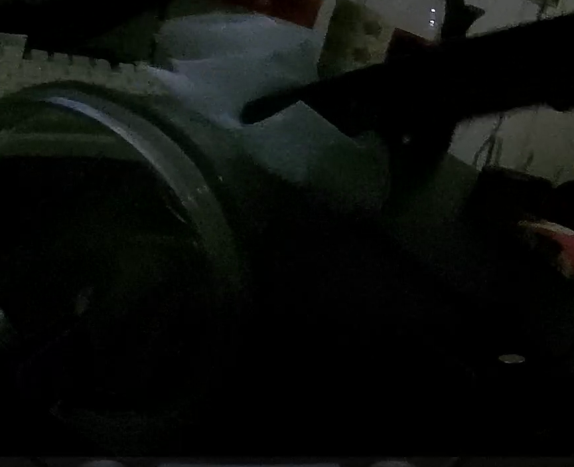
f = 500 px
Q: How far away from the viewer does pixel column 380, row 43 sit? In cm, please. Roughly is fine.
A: 59
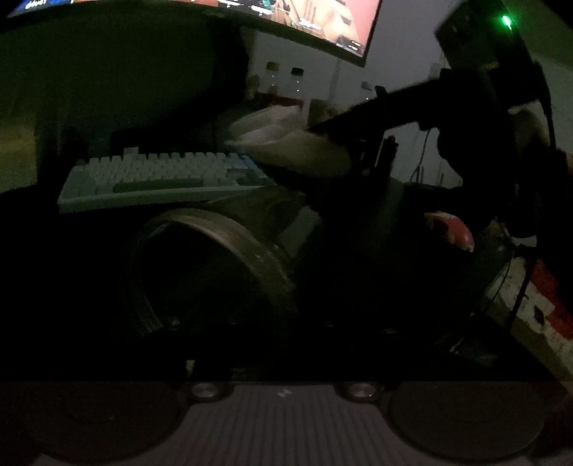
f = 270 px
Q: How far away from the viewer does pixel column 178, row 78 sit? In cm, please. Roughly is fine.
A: 45
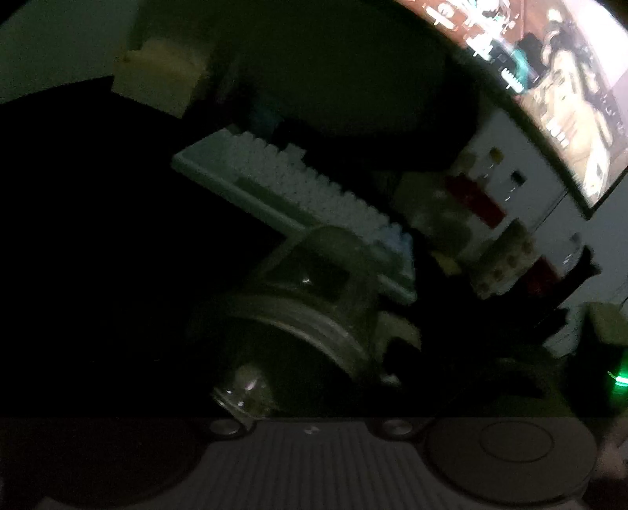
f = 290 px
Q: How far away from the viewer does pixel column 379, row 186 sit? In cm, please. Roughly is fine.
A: 54
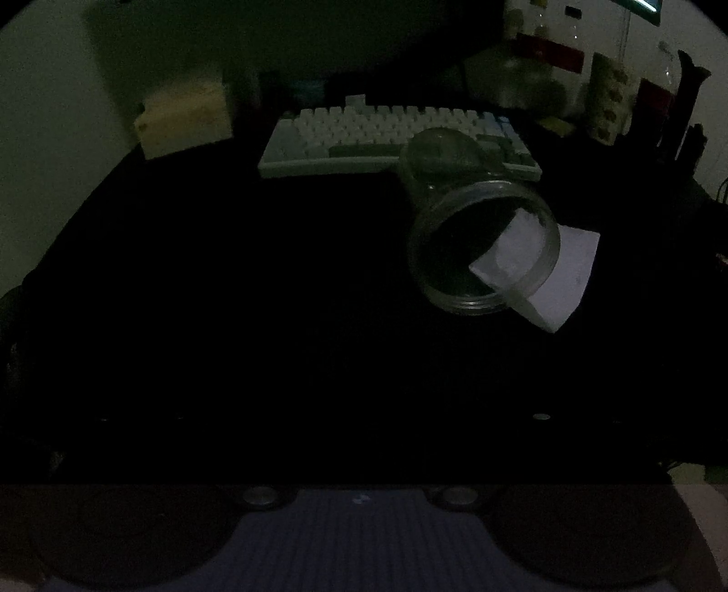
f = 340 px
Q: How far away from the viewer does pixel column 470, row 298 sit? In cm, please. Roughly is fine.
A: 21
